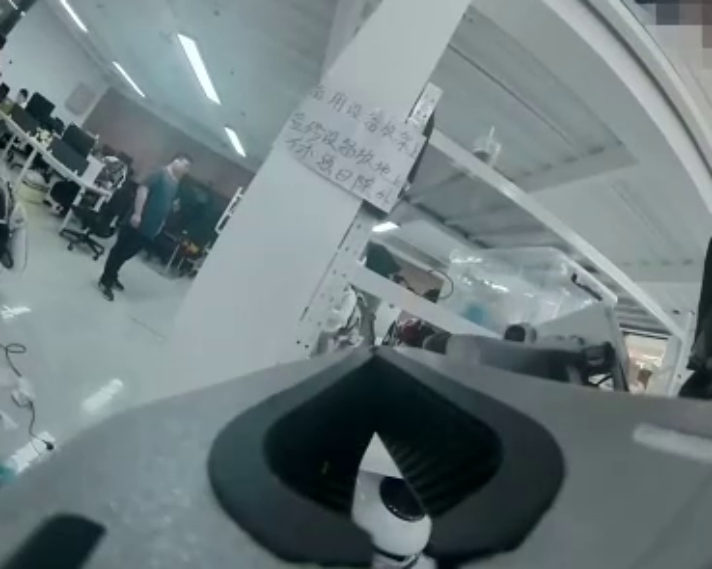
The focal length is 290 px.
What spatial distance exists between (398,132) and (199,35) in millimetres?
3208

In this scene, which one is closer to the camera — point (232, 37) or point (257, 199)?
point (257, 199)

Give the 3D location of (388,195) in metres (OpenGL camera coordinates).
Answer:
(0.070, 0.185, -0.589)

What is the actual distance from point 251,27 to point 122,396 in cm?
302.5

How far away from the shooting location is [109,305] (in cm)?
245.2

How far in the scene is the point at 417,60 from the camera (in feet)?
1.88

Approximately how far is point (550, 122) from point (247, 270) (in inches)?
79.41

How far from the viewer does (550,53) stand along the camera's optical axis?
84.1cm

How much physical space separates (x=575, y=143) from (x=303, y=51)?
87.68 inches

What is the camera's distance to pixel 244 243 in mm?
536

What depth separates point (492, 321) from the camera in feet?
3.13

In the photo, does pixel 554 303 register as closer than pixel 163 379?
No

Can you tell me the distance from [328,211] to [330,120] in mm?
197

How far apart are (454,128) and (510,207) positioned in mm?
1554

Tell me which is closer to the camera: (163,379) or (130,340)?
(163,379)

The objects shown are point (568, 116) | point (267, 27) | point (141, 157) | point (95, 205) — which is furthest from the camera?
point (141, 157)

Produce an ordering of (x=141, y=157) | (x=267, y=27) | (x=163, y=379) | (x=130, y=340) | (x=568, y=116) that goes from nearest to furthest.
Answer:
1. (x=163, y=379)
2. (x=568, y=116)
3. (x=267, y=27)
4. (x=130, y=340)
5. (x=141, y=157)

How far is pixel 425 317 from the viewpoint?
0.75 m

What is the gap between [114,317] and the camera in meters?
2.38

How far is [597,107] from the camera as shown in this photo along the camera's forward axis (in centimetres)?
96.7

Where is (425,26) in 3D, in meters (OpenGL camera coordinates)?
(0.188, 0.676, -0.566)

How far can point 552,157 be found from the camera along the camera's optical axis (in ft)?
5.82

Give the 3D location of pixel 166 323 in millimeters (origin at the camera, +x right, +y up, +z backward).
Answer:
(-2041, -498, -2948)
